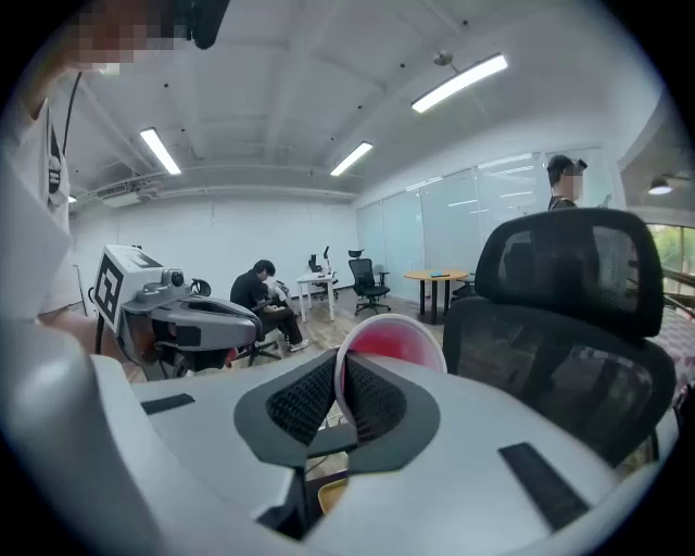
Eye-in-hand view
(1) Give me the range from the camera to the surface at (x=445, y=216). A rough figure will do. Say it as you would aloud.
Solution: two hundred sixty-two centimetres
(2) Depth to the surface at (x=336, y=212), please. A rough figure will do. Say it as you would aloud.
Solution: four hundred seventy-eight centimetres
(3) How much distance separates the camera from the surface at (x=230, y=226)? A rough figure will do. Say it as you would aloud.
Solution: three hundred forty-six centimetres
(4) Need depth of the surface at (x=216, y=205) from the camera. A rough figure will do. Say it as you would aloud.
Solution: three hundred twenty-six centimetres
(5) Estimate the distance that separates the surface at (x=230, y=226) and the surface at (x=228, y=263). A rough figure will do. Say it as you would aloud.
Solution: ninety centimetres
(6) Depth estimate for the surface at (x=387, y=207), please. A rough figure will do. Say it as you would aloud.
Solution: three hundred eighty-four centimetres
